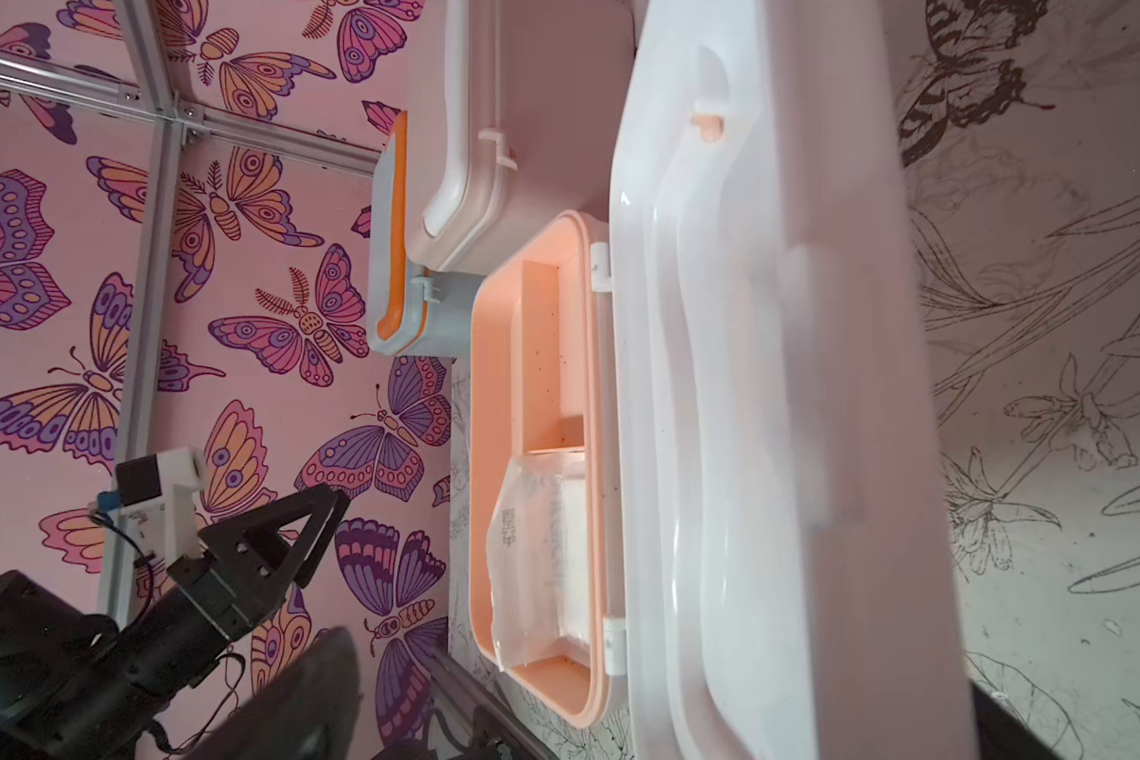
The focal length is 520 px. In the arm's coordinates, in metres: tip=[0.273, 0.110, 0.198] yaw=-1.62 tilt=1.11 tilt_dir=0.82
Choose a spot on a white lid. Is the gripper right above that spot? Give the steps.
White lid: pixel (457, 161)
Going straight down, the gripper lands at: (1044, 551)
Offset right in the picture ≈ -0.241 m
Offset up in the picture ≈ 0.207 m
Picture right, in the arm's axes = (cos(yaw), sin(yaw)) = (cos(-1.62), sin(-1.62)) = (-0.049, -0.999)
Picture up, in the arm's axes = (-sin(yaw), cos(yaw)) = (0.999, -0.049)
Move = offset right · picture right + offset up · picture up = -0.241 · (-0.049, -0.999) + 0.207 · (0.999, -0.049) = (0.219, 0.231) m
Goal = tip + move = (0.273, 0.110) + (0.219, 0.231) = (0.492, 0.341) m
Distance to move = √(0.219² + 0.231²) = 0.318 m
Lined up (within 0.02 m)? 0.318 ≥ 0.02, so no
